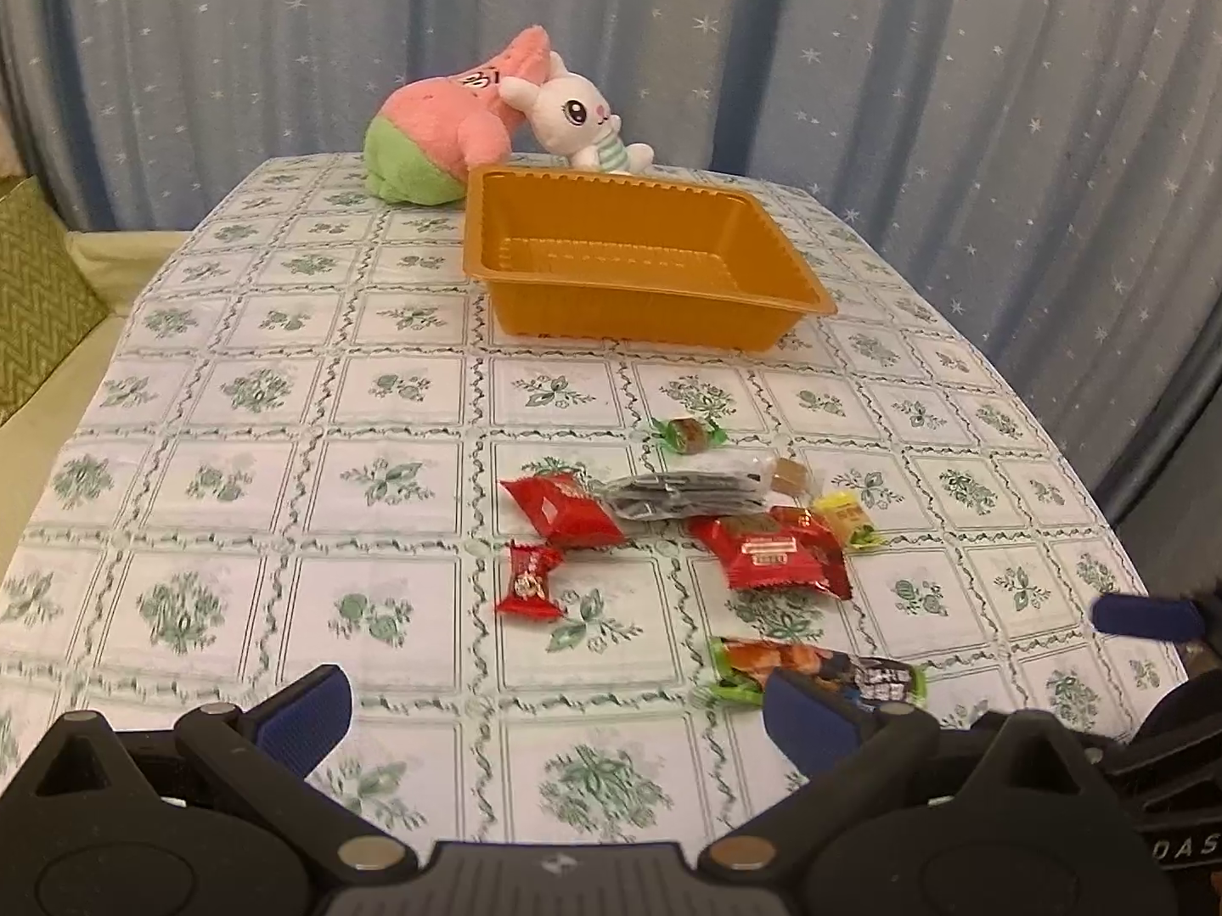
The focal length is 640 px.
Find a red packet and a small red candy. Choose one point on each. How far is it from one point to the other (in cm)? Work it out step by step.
Red packet: at (563, 511), depth ≈ 30.7 cm
Small red candy: at (530, 560), depth ≈ 29.9 cm
Difference in the image plane ≈ 2.8 cm
Depth difference = 30.7 - 29.9 = 0.8 cm
Straight-line distance = √(difference in the image plane² + depth difference²) = √(2.8² + 0.8²) = 2.9 cm
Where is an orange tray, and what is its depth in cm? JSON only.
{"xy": [577, 254], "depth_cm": 54.5}
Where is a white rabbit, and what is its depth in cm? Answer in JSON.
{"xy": [572, 120], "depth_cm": 56.7}
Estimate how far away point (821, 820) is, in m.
0.065
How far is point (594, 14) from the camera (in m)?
0.715
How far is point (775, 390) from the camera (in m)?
0.446
